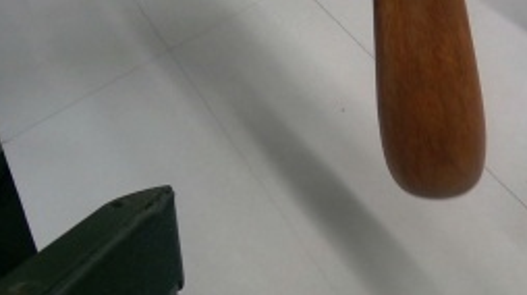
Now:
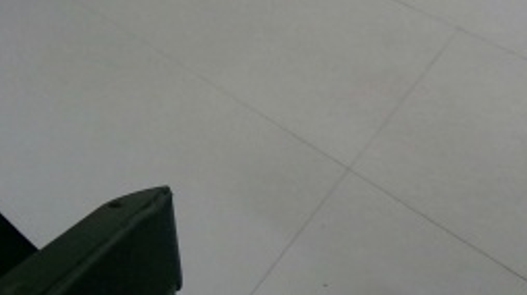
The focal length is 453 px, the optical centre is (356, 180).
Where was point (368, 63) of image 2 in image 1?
out of view
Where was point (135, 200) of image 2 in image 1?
on the gripper
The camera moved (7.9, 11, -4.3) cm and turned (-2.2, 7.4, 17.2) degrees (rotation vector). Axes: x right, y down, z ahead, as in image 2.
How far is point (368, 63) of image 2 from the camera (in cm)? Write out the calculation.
Same point in image 1: out of view, so can't triangulate
Depth ~ 22.3 cm
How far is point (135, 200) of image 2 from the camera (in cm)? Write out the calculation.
Same point in image 1: it moves with the camera, so can't triangulate
Depth ~ 8.2 cm
